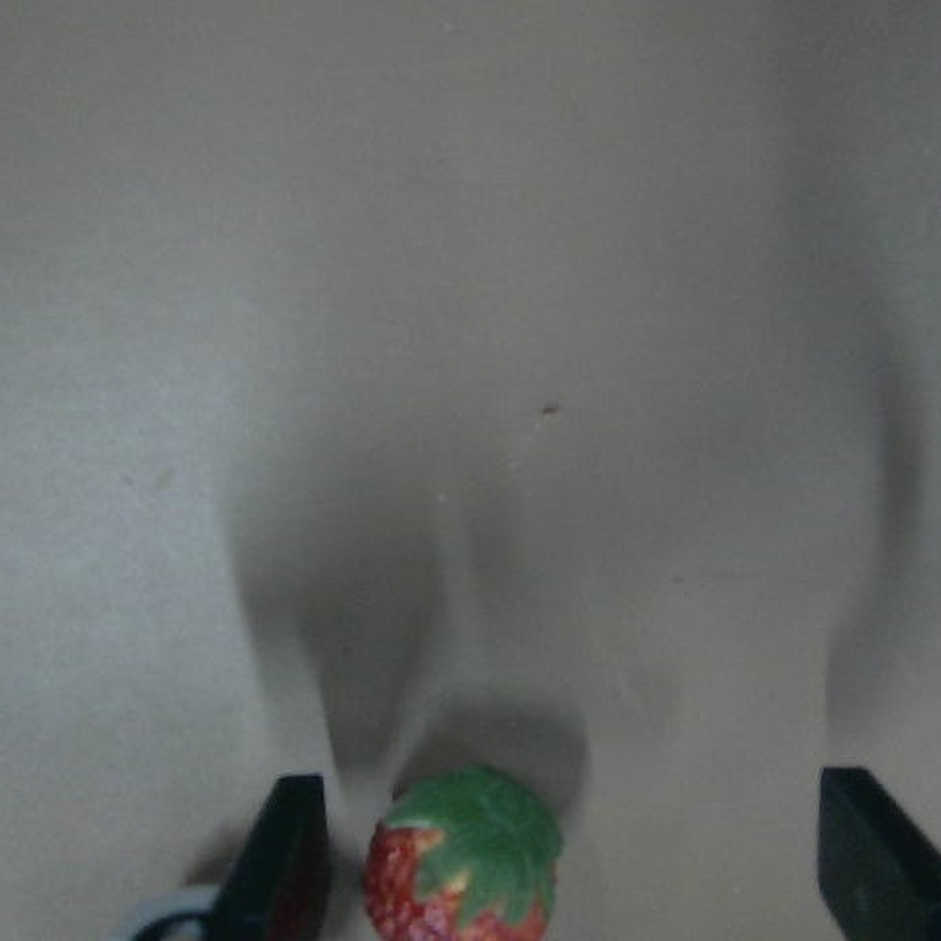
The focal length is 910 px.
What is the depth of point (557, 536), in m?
0.147
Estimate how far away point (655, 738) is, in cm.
16.2
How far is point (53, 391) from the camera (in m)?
0.131
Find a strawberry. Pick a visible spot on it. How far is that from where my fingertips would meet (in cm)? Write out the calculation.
Where the fingertips would meet: pixel (568, 801), depth ~ 16.0 cm
Strawberry: pixel (467, 847), depth ~ 14.0 cm
Ahead = object depth - fingertip depth = 14.0 - 16.0 = -2.0 cm
Right of the fingertips ~ -1.7 cm
Down from the fingertips ~ 0.0 cm
Total distance = sqrt(ahead**2 + right**2 + down**2) = sqrt((-2.0)**2 + (-1.7)**2 + 0.0**2) = 2.6 cm
